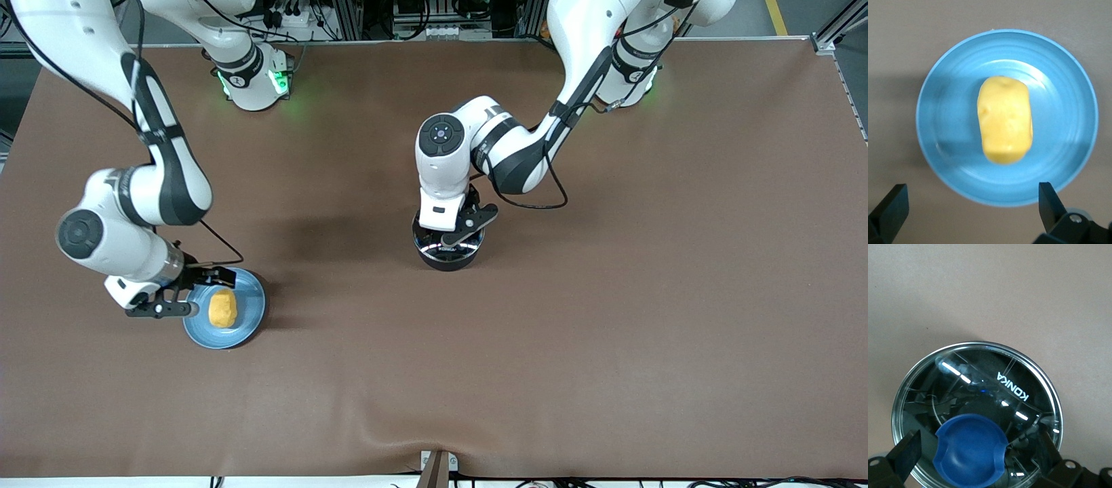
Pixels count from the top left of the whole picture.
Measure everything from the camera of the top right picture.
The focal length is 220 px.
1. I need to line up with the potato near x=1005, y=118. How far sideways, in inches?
1 in right, roughly.
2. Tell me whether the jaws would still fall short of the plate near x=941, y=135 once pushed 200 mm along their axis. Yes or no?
No
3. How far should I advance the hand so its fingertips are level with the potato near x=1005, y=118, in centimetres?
Roughly 5 cm ahead of the tips.
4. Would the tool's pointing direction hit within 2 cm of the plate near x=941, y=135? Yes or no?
No
